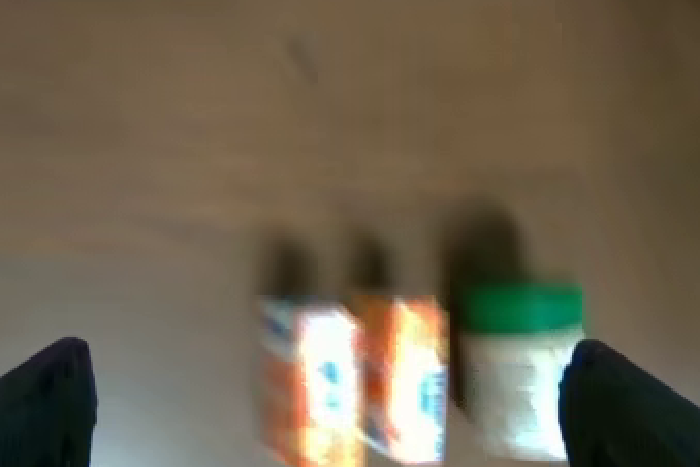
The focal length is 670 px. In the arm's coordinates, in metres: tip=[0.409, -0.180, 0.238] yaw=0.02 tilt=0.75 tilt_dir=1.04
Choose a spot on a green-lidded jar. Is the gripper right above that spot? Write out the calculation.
Green-lidded jar: at (521, 317)
Spot straight below the gripper: (89, 285)
Offset right in the image ≈ 0.208 m
Offset up in the image ≈ -0.015 m
Image right, in the arm's axes = (cos(yaw), sin(yaw)) = (cos(0.02), sin(0.02)) = (1.000, 0.020)
Image up, in the arm's axes = (-sin(yaw), cos(yaw)) = (-0.020, 1.000)
Move = offset right · image right + offset up · image up = 0.208 · (1.000, 0.020) + (-0.015) · (-0.020, 1.000) = (0.208, -0.011) m
Target = tip + move = (0.409, -0.180) + (0.208, -0.011) = (0.617, -0.191) m
Distance to move = √(0.208² + (-0.011)²) = 0.208 m
Lined up (within 0.02 m)? 0.208 ≥ 0.02, so no
